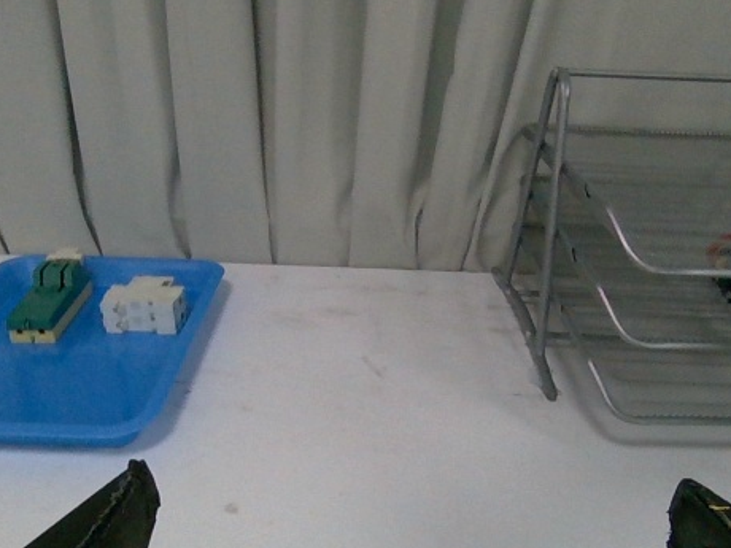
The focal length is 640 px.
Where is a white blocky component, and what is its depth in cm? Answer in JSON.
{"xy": [150, 305], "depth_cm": 65.1}
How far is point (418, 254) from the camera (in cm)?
78.1
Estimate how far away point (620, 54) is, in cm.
62.4
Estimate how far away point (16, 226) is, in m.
0.777
